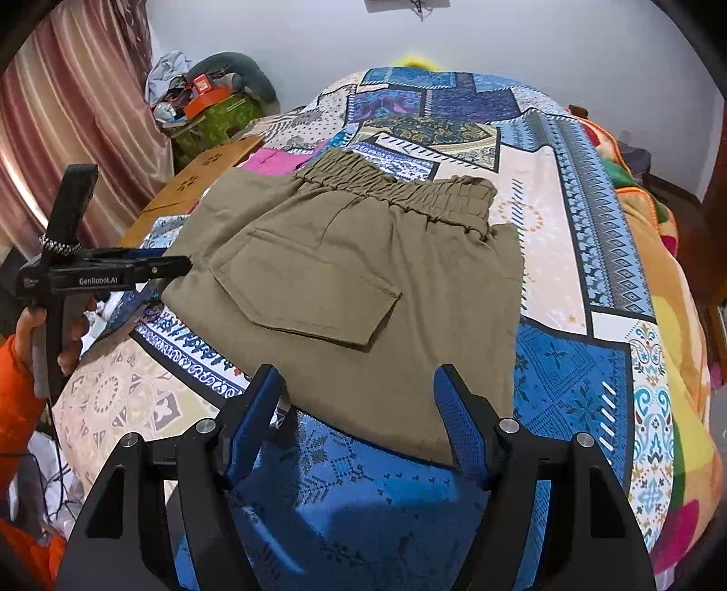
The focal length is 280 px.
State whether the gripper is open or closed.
It is open.
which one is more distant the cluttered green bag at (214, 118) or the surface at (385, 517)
The cluttered green bag at (214, 118).
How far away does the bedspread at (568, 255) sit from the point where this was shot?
21.0 centimetres.
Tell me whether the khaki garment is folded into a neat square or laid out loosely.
The khaki garment is laid out loosely.
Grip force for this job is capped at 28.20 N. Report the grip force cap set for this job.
The grip force cap is 28.20 N.
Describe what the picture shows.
A piece of khaki clothing with a gathered waistband lies on a bed covered with a patterned patchwork spread, with gripper jaws in the foreground and a hand holding a black device at the left.
